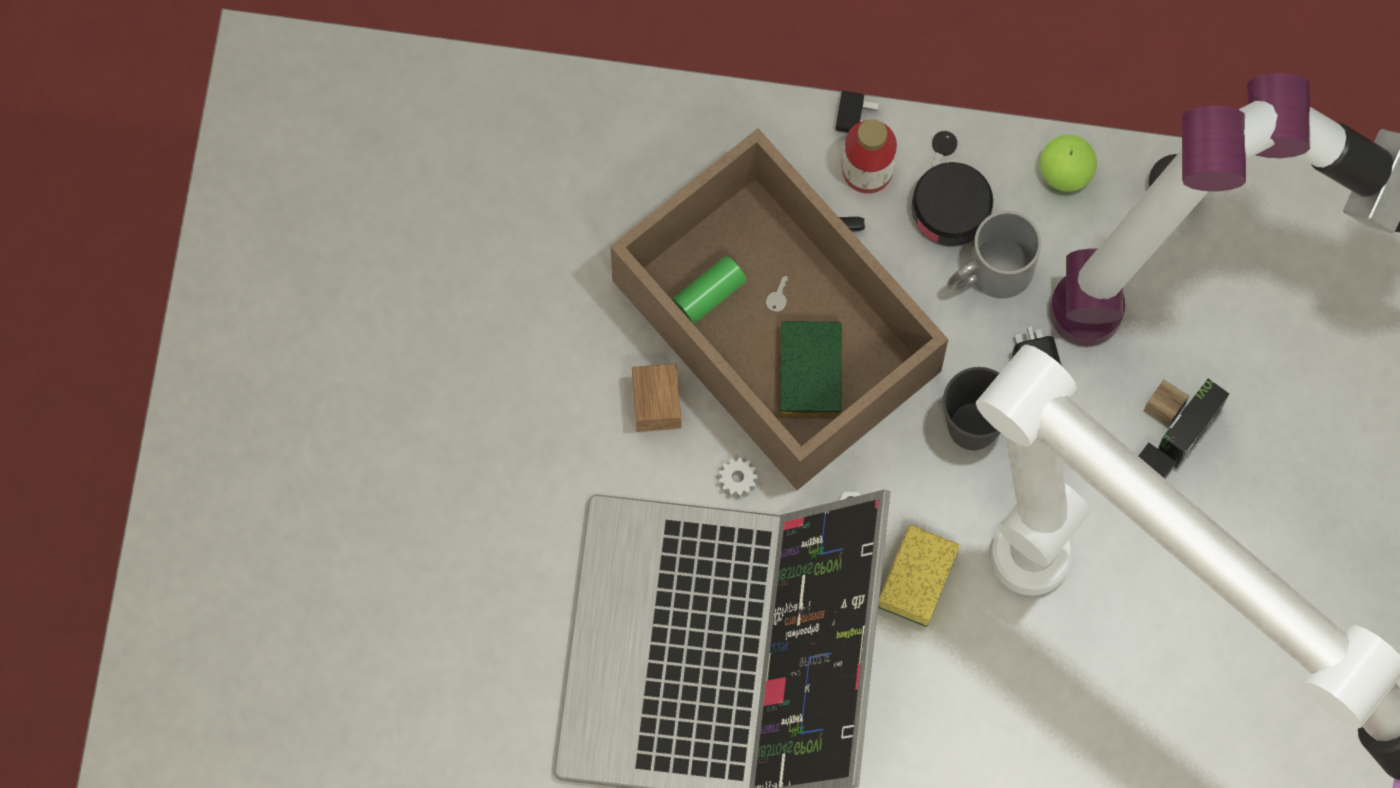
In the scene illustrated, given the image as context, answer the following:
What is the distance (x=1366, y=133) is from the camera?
502.2cm

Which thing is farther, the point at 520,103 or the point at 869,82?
the point at 869,82

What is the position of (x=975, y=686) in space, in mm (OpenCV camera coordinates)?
(283, 301, 4011)

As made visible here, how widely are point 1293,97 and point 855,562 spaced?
0.66 m

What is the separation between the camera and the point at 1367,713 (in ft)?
11.56

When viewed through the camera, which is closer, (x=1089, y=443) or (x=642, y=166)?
(x=1089, y=443)

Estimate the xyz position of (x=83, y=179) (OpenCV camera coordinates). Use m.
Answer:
(-0.791, -0.275, 5.001)

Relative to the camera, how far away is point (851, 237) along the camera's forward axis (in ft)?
13.18

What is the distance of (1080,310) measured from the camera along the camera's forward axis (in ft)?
13.14

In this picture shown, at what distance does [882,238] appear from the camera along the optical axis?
4.14 meters

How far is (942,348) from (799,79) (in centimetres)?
110.4

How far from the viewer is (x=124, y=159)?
16.433 feet

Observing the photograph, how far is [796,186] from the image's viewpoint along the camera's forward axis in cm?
403.2

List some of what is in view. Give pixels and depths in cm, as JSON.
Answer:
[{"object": "sponge", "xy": [810, 369], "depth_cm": 407.3}, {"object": "can", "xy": [951, 203], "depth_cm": 411.6}]

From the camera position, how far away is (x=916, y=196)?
411.8 cm

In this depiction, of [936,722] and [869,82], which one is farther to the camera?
[869,82]

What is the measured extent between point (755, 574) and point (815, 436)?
0.17 meters

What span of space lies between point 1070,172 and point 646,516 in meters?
0.58
